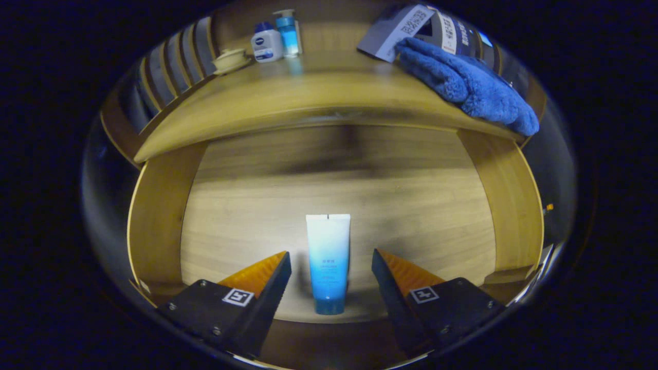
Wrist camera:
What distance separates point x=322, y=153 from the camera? 234 millimeters from the camera.
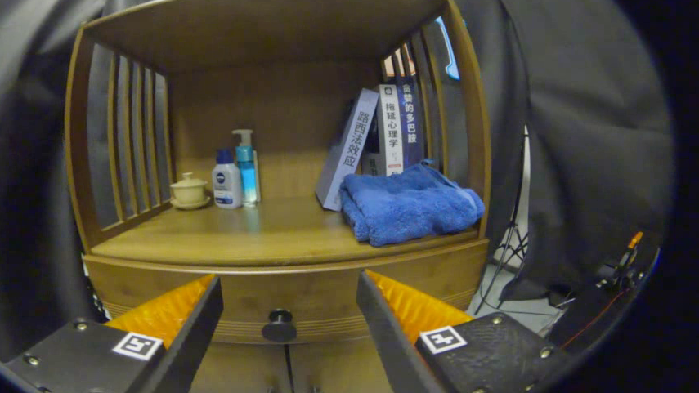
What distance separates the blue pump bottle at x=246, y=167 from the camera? 513 millimeters from the camera.
